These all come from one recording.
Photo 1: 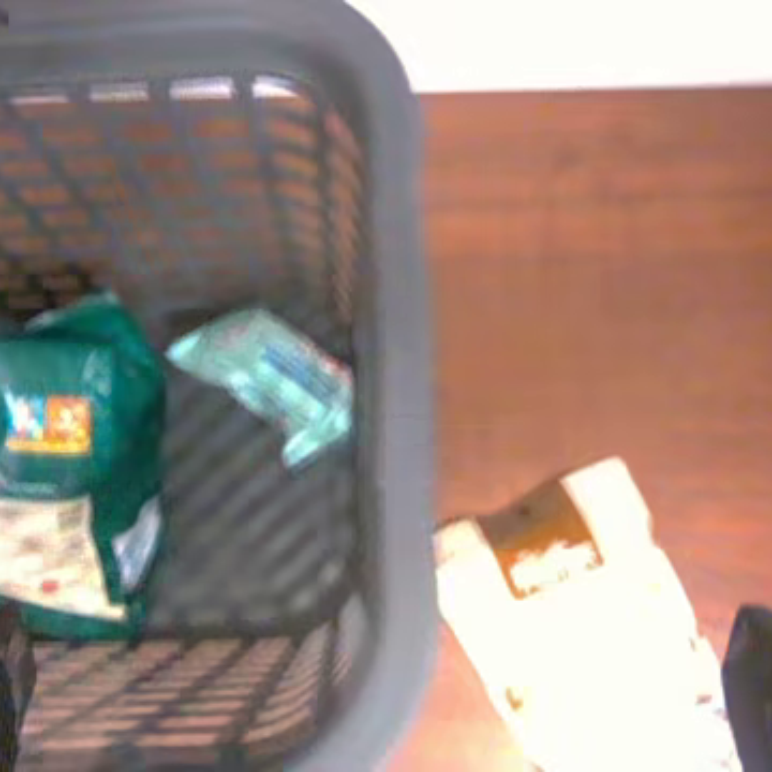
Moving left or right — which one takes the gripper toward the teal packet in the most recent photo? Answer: left
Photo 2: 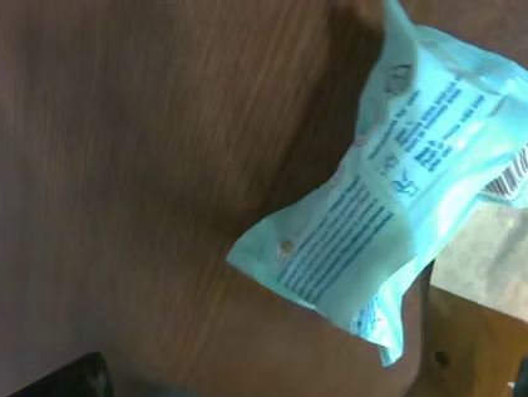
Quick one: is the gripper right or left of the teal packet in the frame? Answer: left
